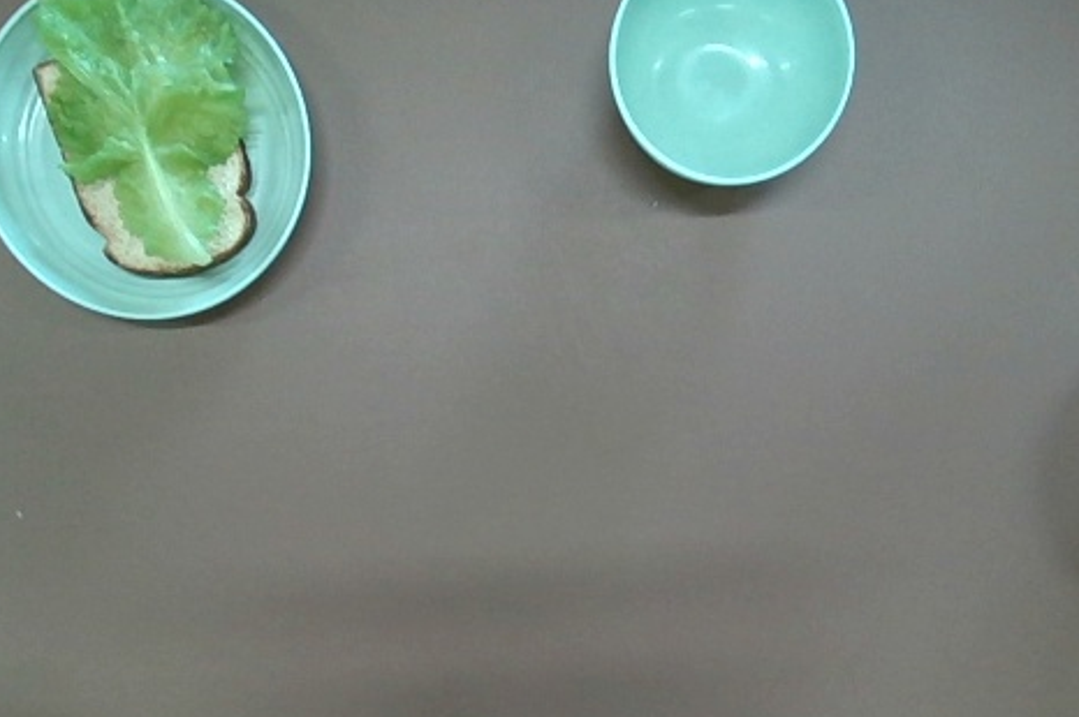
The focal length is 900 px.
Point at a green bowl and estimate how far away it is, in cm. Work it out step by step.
Position in the image: (730, 35)
Opposite edges: (610, 57), (853, 57)
Apparent size = 853 − 610 = 243 px
True size ≈ 13.5 cm
Depth = focal length × true size ÷ apparent size = 900 × 13.5 ÷ 243 = 50.0 cm
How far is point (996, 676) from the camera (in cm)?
58.5
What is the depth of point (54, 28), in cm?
50.2
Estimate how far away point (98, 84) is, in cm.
51.0
